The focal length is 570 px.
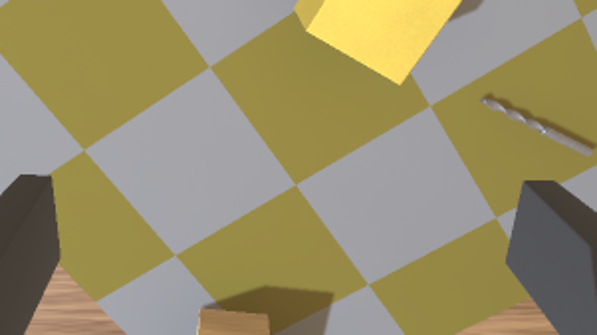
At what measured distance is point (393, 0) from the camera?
6.36 inches

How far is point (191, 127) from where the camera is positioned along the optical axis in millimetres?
208

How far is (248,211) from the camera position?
0.747ft

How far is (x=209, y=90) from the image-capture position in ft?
0.663

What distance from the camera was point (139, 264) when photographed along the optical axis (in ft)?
0.766

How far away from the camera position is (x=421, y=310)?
0.855 ft
